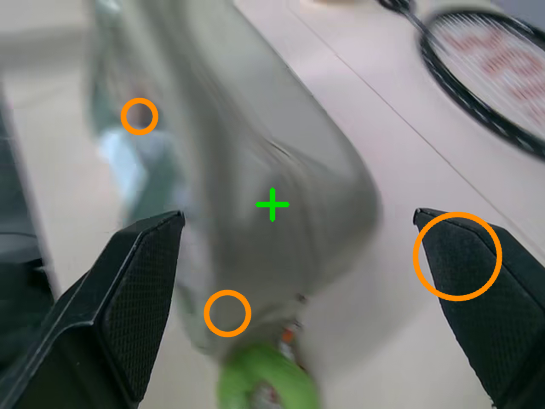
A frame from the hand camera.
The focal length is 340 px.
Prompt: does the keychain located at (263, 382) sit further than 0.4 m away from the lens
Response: No

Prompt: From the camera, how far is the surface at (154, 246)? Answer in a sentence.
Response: The surface at (154, 246) sits 0.080 m from the camera.

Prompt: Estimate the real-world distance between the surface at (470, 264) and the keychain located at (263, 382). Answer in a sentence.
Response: Between the surface at (470, 264) and the keychain located at (263, 382), the distance is 0.164 m.

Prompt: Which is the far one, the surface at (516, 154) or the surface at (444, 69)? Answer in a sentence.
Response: Of the pair the surface at (516, 154) and the surface at (444, 69), the one farther out is the surface at (444, 69).

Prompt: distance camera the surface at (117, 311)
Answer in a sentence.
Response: In camera coordinates, the surface at (117, 311) has a depth of 0.062 m.

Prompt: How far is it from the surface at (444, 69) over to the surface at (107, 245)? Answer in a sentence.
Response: The 3D distance between the surface at (444, 69) and the surface at (107, 245) comes to 0.502 m.

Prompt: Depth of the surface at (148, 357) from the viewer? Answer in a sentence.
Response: Seen from the camera, the surface at (148, 357) lies at a depth of 0.074 m.

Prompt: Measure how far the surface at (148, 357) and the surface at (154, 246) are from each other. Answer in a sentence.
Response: The estimated distance from the surface at (154, 246) to the surface at (148, 357) is 0.025 m.

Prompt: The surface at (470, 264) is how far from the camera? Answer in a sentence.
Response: By my estimate, the surface at (470, 264) is 0.076 m from the camera.

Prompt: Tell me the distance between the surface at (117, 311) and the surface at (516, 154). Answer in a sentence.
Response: Taking depth into account, the surface at (117, 311) and the surface at (516, 154) are 0.459 m apart.

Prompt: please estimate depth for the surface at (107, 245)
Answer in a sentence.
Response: Along the camera's viewing axis, the surface at (107, 245) is 0.074 m out.

